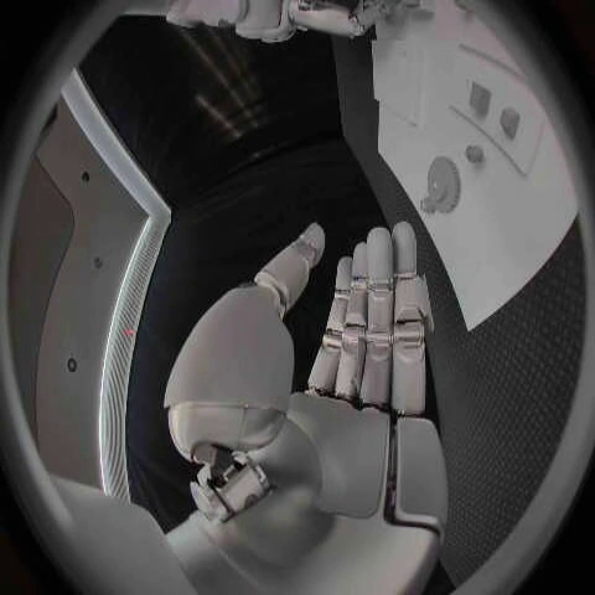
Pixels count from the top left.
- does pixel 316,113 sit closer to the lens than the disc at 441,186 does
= No
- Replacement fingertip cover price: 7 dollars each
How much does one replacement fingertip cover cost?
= One replacement fingertip cover costs 7 dollars.
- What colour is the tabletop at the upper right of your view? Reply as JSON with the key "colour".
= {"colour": "white"}
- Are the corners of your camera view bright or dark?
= The corners of the view are dark, outside a rounded image area.
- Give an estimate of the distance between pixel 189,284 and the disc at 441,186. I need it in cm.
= 102.6
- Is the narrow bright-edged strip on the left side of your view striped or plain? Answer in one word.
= Striped
